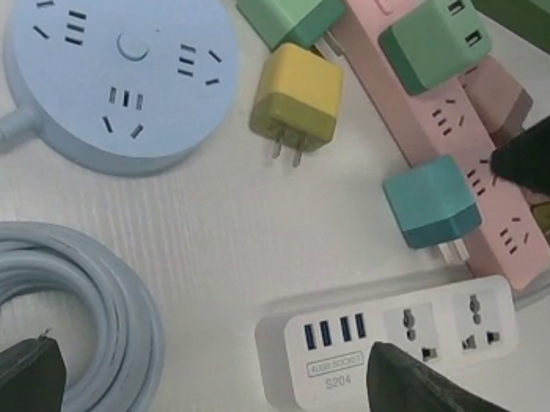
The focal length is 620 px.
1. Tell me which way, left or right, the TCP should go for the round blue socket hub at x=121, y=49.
Left
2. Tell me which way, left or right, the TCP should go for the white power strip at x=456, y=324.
Right
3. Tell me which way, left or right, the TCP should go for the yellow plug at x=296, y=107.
Right
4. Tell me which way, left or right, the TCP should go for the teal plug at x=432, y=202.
Right
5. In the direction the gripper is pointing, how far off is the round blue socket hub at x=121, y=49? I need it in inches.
Approx. 7.0 inches
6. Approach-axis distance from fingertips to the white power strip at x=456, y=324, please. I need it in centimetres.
Approx. 12.0 centimetres
